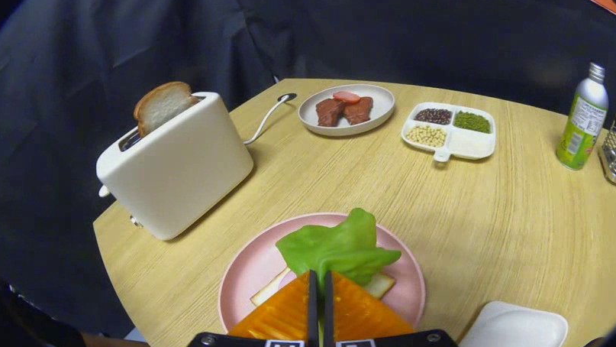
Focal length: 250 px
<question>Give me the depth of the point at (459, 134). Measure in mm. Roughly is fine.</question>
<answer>345 mm.</answer>
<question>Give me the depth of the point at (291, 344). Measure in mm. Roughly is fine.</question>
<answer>64 mm.</answer>
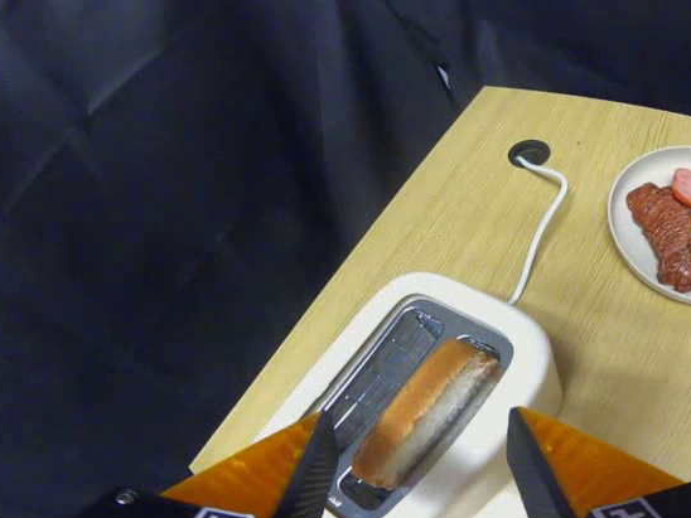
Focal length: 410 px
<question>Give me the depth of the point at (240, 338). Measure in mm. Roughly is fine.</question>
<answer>912 mm.</answer>
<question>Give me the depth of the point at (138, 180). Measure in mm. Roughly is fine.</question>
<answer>663 mm.</answer>
